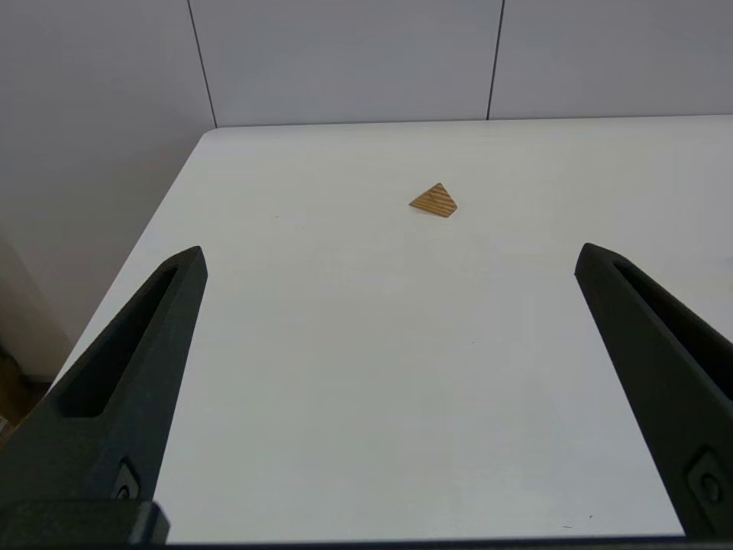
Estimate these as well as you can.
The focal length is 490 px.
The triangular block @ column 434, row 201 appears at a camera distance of 0.55 metres.
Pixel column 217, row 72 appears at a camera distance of 0.68 metres.
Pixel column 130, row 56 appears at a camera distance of 0.67 metres.
